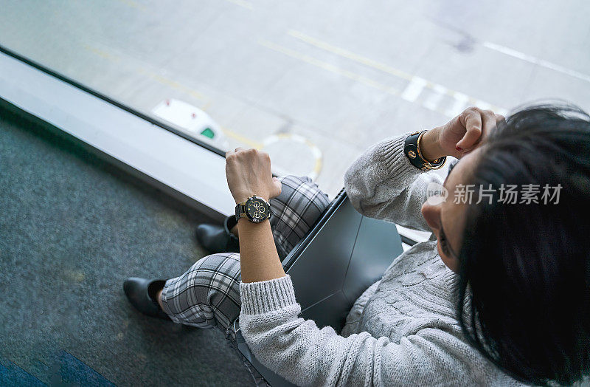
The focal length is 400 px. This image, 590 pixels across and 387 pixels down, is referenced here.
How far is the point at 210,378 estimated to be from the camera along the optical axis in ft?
3.57

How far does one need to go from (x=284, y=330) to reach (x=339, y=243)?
0.82 feet

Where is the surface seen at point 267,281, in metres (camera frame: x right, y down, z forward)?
(-0.04, 0.14, 0.62)

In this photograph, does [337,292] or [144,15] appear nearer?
[337,292]

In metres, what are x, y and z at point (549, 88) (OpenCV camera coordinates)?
(0.89, -0.37, 1.41)

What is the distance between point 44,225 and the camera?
4.24 ft

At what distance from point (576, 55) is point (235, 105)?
131cm

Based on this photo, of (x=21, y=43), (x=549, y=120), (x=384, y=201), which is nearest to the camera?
(x=549, y=120)

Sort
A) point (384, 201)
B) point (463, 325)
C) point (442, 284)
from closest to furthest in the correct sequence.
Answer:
point (463, 325) < point (442, 284) < point (384, 201)

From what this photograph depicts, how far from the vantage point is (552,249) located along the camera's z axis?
15.2 inches

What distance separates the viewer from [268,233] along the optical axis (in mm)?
667

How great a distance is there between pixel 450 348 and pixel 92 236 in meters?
1.13

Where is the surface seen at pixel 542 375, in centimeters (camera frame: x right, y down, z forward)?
(28, 21, 46)

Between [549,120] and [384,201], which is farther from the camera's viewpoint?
[384,201]

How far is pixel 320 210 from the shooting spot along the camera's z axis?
91 cm

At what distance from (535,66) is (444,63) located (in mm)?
324

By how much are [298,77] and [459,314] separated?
1487 mm

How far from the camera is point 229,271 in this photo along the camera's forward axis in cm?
82

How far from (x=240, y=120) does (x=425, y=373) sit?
4.60 ft

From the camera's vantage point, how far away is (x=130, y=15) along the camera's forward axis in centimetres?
203

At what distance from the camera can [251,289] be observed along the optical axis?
2.03 feet

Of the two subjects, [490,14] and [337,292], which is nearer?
[337,292]

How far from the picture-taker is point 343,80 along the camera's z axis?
177cm
